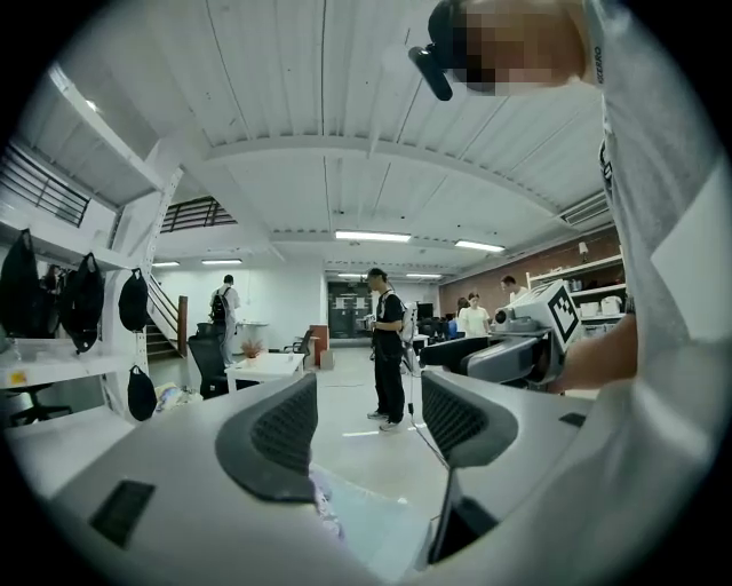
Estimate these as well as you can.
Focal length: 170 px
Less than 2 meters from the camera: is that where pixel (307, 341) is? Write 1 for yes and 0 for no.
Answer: 0
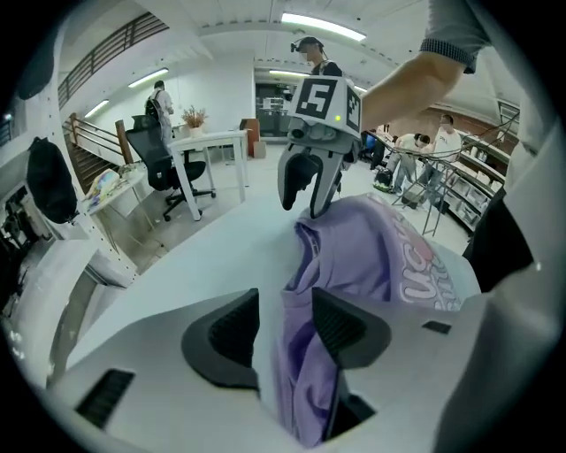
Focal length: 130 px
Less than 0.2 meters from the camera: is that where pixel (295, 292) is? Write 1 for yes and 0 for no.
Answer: 1
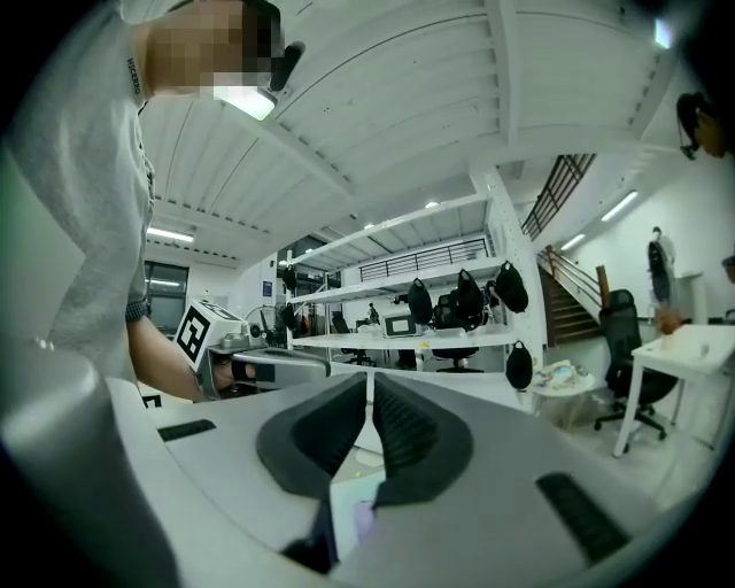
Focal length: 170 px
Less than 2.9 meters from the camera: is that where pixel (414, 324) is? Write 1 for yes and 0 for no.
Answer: 1
